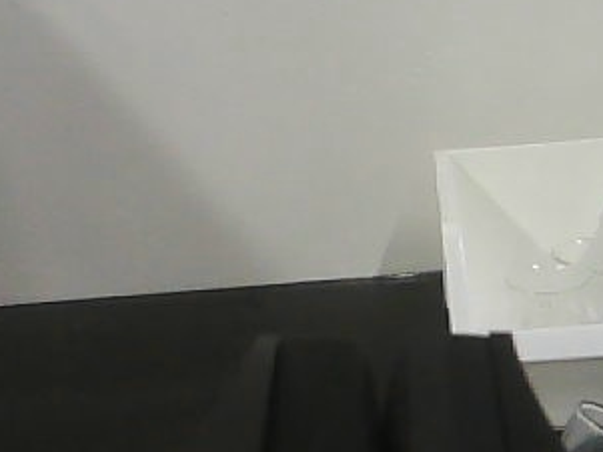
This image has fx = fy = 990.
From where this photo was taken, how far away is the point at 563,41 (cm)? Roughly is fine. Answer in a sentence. The point at 563,41 sits about 73 cm away.
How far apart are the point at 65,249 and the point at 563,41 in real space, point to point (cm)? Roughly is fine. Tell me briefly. Straight line: 43 cm.
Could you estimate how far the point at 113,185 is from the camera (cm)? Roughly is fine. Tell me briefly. 80 cm, roughly.
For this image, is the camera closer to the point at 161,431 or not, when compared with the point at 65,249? Yes.
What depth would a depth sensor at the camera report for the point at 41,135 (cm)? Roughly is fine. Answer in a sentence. The point at 41,135 sits about 79 cm away.
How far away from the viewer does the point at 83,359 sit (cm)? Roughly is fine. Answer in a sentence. I'd say 71 cm.
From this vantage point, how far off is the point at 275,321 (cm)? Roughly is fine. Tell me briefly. Approximately 73 cm.
